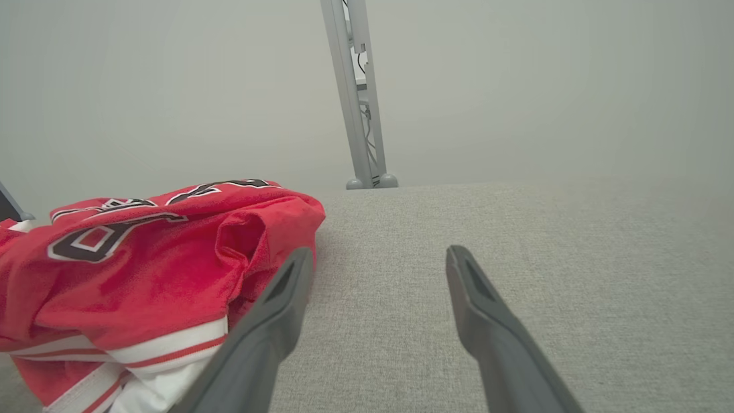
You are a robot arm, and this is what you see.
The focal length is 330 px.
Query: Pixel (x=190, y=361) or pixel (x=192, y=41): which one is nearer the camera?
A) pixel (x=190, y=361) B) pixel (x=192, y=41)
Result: A
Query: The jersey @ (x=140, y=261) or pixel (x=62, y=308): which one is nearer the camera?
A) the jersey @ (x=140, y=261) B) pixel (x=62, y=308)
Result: B
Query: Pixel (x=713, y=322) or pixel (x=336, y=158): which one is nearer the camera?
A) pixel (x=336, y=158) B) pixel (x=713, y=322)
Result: B
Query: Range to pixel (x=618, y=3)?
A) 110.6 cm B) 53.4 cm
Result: B
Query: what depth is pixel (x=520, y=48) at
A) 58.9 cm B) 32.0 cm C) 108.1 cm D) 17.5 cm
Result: A
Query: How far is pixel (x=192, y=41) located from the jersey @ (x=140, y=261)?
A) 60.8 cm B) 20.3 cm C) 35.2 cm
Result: A
